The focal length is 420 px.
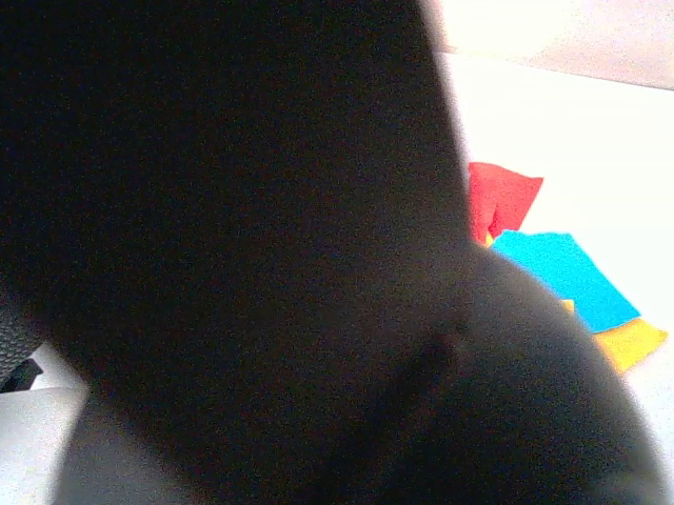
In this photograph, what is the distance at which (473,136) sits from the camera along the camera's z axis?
1.207 feet

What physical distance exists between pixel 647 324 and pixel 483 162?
16.8cm

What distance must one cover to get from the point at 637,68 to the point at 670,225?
170mm

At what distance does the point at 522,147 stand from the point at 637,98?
11.2cm

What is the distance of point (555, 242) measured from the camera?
299mm

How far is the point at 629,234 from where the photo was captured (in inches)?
11.56

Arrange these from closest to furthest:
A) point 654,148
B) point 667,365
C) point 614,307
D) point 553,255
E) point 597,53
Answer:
1. point 667,365
2. point 614,307
3. point 553,255
4. point 654,148
5. point 597,53

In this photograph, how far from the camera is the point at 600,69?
38.6cm

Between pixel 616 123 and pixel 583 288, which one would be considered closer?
pixel 583 288

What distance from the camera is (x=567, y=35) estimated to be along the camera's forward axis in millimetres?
373

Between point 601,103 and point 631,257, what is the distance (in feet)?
0.520

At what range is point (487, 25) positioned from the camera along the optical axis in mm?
400

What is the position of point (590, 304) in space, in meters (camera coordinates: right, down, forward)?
(0.168, 0.034, 0.270)

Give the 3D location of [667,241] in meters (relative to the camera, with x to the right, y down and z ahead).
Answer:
(0.232, -0.008, 0.286)

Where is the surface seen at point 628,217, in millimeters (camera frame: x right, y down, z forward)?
(215, -26, 301)

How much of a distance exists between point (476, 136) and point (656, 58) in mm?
166

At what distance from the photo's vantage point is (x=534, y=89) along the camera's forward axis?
0.388 meters

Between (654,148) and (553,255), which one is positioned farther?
(654,148)

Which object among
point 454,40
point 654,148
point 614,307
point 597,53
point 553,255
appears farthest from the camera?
point 454,40

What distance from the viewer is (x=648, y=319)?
26.0 centimetres

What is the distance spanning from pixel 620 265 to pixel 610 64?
0.215m

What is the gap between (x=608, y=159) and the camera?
0.332 m

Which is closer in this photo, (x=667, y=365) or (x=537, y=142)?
(x=667, y=365)
